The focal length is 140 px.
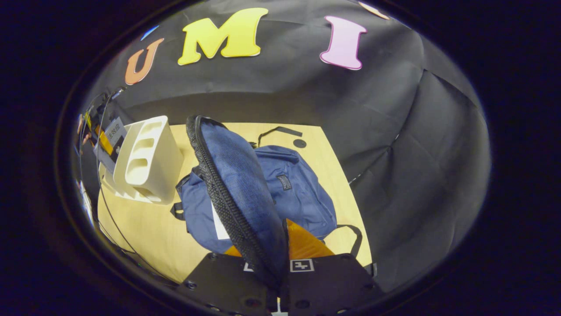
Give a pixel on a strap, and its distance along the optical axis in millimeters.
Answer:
(280,129), 652 millimeters

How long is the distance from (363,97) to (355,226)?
601 mm

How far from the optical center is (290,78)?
1.491ft

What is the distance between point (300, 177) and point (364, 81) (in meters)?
0.55

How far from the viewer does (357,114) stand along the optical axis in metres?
0.58

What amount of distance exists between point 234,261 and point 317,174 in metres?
0.47

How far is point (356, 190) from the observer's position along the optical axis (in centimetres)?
86.3

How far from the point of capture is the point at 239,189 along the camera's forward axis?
7.7 cm

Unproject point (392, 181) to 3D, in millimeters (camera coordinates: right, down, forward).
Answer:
(634, 62, 622)

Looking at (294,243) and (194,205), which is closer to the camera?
(294,243)

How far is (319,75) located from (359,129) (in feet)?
1.24

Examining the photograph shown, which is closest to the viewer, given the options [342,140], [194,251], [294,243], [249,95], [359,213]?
[294,243]

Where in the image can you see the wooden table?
(144, 232)

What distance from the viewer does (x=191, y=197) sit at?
34.7 centimetres

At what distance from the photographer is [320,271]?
57 mm

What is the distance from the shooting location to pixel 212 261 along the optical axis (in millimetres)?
63

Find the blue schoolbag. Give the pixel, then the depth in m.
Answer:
[298,192], 0.391 m

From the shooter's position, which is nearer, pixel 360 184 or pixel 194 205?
pixel 194 205

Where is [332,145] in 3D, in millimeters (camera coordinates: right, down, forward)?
(305, -170, 761)

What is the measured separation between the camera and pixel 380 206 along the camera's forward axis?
676mm
